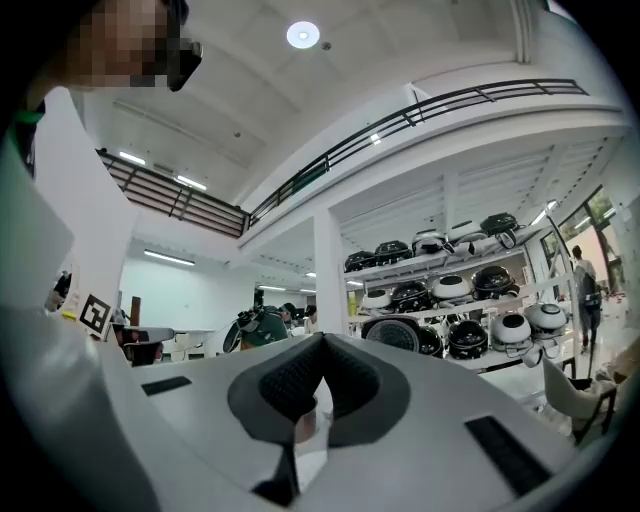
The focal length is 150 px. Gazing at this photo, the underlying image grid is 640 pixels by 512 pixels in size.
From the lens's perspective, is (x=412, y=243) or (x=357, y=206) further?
(x=357, y=206)

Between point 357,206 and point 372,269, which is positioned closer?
point 372,269

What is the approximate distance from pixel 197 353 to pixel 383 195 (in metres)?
4.989

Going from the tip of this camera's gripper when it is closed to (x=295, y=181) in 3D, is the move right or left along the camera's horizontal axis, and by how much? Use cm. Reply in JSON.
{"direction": "left", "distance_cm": 53.6}

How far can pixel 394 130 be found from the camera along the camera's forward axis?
1.580 meters

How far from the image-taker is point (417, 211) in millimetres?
2195

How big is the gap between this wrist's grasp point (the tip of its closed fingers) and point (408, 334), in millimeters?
636

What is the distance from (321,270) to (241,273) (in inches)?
150.17

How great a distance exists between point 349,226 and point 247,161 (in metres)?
4.250

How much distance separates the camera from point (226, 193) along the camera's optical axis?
495.0 cm

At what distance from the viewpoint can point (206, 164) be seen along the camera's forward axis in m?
3.868

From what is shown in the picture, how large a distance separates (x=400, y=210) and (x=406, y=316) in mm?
2095

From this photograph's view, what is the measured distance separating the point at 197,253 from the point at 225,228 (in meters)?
1.082

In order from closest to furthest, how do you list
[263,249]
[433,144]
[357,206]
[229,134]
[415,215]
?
1. [433,144]
2. [357,206]
3. [415,215]
4. [263,249]
5. [229,134]

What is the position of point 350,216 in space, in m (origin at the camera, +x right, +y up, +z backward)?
(0.426, 0.688, -2.304)

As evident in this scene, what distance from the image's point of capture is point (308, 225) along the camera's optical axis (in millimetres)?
2052

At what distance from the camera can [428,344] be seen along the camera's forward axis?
3.236 ft

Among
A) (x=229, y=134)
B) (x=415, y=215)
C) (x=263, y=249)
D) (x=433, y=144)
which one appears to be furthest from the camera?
(x=229, y=134)

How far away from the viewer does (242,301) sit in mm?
4207

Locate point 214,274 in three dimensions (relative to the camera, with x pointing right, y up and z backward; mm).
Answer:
(-3048, -396, -3712)

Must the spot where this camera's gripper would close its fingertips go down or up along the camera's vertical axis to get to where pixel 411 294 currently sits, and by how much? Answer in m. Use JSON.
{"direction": "down", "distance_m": 0.217}

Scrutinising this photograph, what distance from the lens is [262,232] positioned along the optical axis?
2.599 metres

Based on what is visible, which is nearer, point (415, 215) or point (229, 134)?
point (415, 215)

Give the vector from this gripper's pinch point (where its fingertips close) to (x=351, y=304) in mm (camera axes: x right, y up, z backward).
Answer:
(278, -373, -1311)

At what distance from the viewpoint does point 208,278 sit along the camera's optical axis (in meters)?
3.549

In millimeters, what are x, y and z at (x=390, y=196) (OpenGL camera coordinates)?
(903, 860, -1854)

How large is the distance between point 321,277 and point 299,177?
215.6 centimetres
